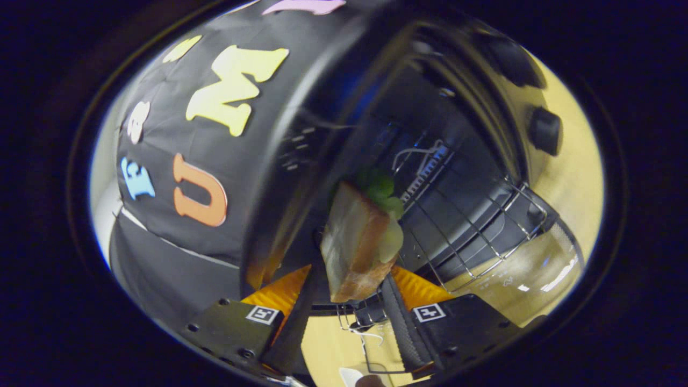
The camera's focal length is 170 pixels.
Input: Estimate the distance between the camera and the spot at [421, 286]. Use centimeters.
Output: 8.6
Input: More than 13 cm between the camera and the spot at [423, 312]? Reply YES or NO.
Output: NO
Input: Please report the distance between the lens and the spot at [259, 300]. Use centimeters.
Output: 7.1
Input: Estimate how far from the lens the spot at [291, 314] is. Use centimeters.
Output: 6.5
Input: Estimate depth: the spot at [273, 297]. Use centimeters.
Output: 7.7
